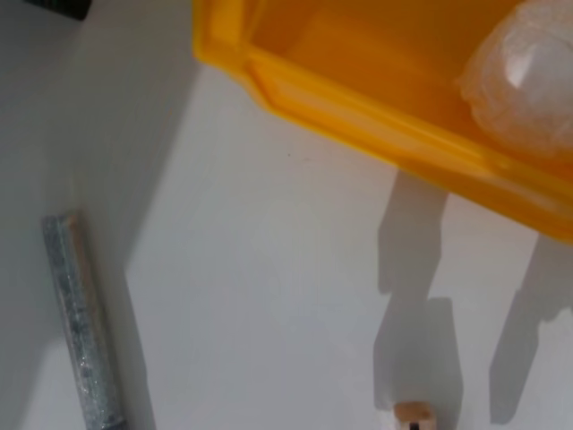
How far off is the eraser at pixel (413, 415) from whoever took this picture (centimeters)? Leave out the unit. 19
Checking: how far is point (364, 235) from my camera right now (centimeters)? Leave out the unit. 20
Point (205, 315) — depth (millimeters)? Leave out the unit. 204
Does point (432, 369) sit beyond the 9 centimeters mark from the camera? Yes.
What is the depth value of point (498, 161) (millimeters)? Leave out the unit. 141
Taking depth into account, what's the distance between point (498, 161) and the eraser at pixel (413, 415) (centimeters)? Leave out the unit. 9
